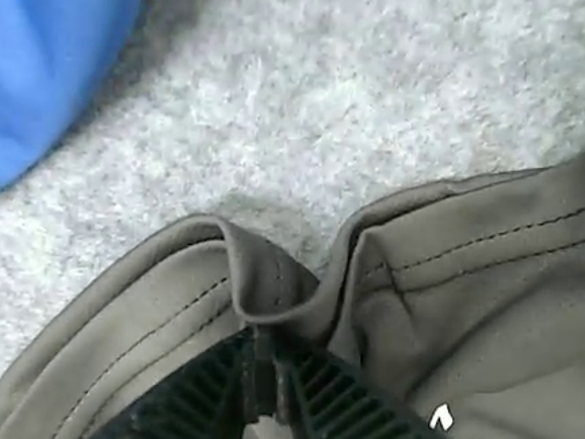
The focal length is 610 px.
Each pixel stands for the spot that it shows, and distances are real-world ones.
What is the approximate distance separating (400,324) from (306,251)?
0.090 feet

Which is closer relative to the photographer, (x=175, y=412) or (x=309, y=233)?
(x=175, y=412)

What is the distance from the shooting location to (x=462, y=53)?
0.417 feet

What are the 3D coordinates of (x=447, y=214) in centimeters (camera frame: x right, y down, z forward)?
(3.2, -0.1, 12.5)

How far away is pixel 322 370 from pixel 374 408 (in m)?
0.013

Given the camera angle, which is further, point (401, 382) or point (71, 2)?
point (401, 382)

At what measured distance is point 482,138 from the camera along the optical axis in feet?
0.435

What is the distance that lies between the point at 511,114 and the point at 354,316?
54mm

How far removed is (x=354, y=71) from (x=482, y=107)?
0.028 m

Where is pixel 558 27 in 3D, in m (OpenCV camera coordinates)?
(0.054, -0.039, 0.126)

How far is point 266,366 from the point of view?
117mm

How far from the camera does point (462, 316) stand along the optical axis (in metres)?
0.127

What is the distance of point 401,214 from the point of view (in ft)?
0.420

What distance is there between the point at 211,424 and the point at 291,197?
0.185 feet

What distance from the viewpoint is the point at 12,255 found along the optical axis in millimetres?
141

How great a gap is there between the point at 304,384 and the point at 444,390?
0.035 metres

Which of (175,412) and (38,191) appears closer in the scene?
(175,412)

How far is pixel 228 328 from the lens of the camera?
0.135 metres

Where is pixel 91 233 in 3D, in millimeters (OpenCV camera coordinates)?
(-45, 3, 139)

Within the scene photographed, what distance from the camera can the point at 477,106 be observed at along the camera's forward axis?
0.428ft

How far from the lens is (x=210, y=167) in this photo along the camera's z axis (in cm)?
13.4
